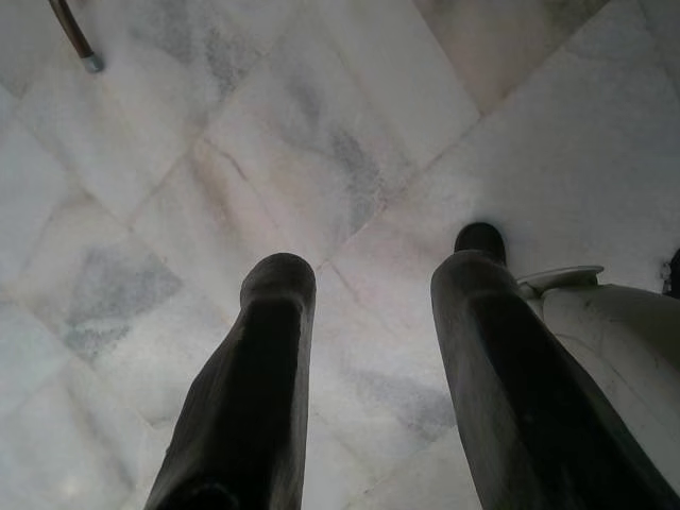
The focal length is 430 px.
Based on this photo, what's the distance between the spot at pixel 121,446 and the pale marble floor at 267,139? Answer: 0.585 m.
I'm trying to figure out how much farther back the spot at pixel 121,446 is than the pale marble floor at 267,139. Any idea? Answer: 0.120 m.
Now determine: the spot at pixel 17,257 or the spot at pixel 577,145, which is farther from the camera? Answer: The spot at pixel 17,257.
Using depth, how far is the spot at pixel 577,145 from the spot at pixel 388,383? Answer: 0.423 m.
Taking depth into account, what's the distance between the spot at pixel 121,107 and the spot at pixel 17,257? Answer: 0.322 m.
The spot at pixel 221,281 is how far from the camera? Answer: 0.670 m.
How far would I have to move to get from the spot at pixel 367,23 to the spot at pixel 221,281 in a straight line? Answer: 0.428 m.
Could you estimate how far the spot at pixel 367,23 is from the camera? Answer: 0.594 m.
